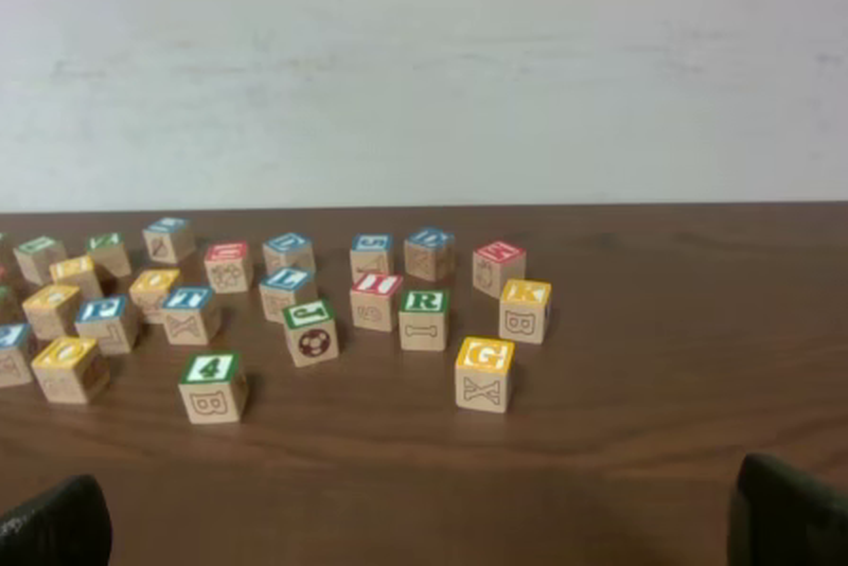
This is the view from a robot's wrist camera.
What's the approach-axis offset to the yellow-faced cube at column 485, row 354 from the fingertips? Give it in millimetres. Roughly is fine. Around 236 mm.
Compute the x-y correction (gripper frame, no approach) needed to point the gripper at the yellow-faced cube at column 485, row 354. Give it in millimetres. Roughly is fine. Right: 44 mm, then down: 105 mm.
